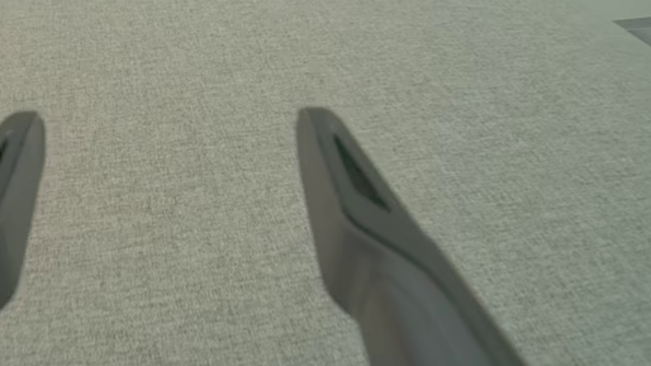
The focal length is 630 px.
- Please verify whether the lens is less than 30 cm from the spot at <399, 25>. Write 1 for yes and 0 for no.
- 0
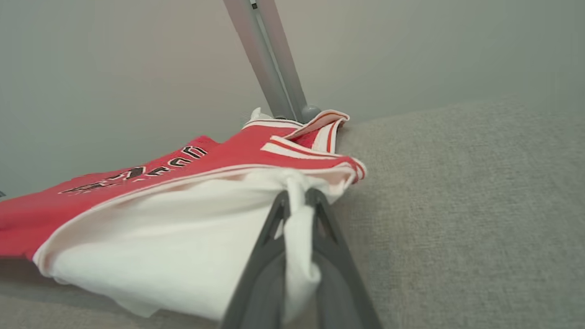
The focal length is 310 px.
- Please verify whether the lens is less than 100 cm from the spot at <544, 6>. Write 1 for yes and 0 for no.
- 1
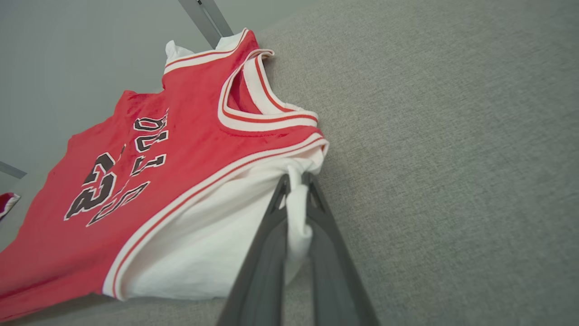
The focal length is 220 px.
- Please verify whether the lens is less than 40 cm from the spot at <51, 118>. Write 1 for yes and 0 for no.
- 0
